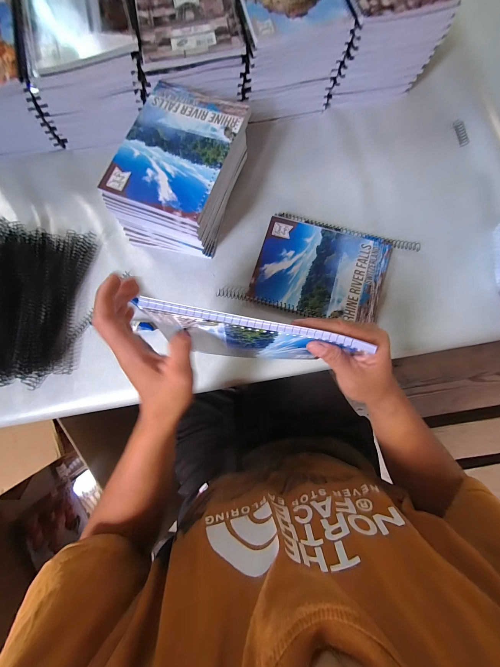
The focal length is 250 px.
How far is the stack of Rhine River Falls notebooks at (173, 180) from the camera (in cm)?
38.9
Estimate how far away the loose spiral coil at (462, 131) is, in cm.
44.2
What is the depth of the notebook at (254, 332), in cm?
26.5
